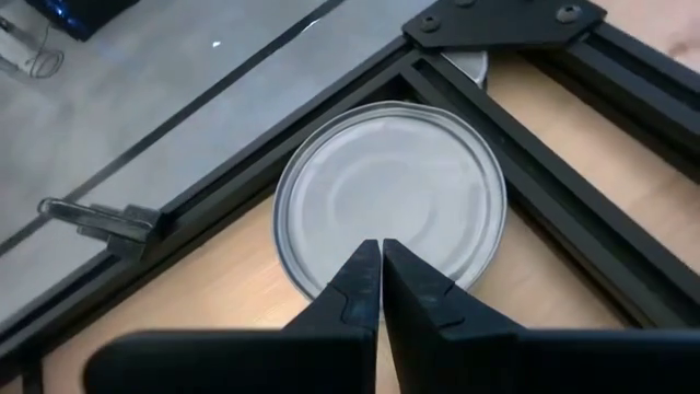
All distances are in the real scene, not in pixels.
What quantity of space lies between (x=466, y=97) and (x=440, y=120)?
0.024 m

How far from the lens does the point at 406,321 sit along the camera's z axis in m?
0.078

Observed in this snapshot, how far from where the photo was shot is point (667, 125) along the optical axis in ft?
0.403

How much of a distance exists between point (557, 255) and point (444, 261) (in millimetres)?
42

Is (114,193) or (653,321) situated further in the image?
(114,193)

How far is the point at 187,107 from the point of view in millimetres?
1361

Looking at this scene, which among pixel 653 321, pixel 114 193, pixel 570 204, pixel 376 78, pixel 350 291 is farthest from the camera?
pixel 114 193

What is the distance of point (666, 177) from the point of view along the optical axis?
12.2 cm

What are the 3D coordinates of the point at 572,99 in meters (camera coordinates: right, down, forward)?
(0.092, -0.041, 0.146)

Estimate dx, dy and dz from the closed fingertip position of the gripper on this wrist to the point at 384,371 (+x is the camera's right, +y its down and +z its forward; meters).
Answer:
(0.003, 0.047, 0.024)

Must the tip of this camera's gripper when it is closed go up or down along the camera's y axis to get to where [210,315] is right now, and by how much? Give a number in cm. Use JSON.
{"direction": "down", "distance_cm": 3.8}

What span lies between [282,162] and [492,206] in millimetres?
103

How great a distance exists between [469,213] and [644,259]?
5.4 cm

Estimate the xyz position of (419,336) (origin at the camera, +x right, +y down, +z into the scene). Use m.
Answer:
(0.014, 0.028, 0.072)

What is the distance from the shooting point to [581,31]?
0.147 m

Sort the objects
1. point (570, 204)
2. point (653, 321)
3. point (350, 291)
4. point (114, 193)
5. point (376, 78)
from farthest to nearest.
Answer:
point (114, 193), point (376, 78), point (570, 204), point (653, 321), point (350, 291)

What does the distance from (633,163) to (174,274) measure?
0.699 ft

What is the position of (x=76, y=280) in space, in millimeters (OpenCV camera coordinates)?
(-153, 47, 197)

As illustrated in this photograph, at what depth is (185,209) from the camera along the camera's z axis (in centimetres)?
19.7

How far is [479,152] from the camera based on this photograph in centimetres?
13.4

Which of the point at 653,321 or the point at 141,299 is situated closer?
the point at 653,321

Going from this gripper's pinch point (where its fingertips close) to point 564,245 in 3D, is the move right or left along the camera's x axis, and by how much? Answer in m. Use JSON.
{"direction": "right", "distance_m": 0.064}

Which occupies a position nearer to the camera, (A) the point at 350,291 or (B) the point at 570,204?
(A) the point at 350,291

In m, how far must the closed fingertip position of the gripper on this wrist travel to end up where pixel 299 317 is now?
0.051

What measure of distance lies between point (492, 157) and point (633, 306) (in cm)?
6.4

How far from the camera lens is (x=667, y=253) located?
0.353ft

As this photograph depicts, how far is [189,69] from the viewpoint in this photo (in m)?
1.561
